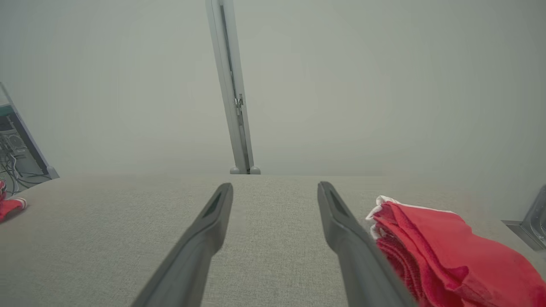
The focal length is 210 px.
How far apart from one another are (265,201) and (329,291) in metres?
0.18

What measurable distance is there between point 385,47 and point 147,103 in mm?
757

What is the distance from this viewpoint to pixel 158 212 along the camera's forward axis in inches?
14.16

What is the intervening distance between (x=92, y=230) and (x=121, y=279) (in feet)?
0.45

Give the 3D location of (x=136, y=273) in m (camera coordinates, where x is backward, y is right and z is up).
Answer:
(-0.253, -0.165, -0.125)

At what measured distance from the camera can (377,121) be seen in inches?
24.66

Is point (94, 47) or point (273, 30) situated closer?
point (273, 30)

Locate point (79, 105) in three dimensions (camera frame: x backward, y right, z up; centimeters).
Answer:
(-77.8, -72.9, 24.9)

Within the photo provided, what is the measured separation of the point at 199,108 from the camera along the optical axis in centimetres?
70.3

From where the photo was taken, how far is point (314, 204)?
35.4cm

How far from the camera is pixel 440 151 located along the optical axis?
24.89 inches

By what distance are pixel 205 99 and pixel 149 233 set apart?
49.6cm

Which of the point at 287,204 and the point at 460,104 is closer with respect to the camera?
the point at 287,204

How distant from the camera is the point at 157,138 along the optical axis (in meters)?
0.79

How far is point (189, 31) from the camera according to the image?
595mm

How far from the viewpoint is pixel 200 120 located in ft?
2.37

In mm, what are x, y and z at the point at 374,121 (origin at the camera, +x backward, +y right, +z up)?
(-628, 306, 148)

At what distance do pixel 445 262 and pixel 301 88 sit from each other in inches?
21.89

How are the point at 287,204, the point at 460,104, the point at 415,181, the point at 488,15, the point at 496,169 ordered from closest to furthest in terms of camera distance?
the point at 287,204
the point at 415,181
the point at 488,15
the point at 460,104
the point at 496,169

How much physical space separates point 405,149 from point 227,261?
639 millimetres

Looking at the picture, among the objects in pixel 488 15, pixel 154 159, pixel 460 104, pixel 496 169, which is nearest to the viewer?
pixel 488 15

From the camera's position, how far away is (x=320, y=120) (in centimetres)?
65.6

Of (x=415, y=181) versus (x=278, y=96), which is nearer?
(x=415, y=181)
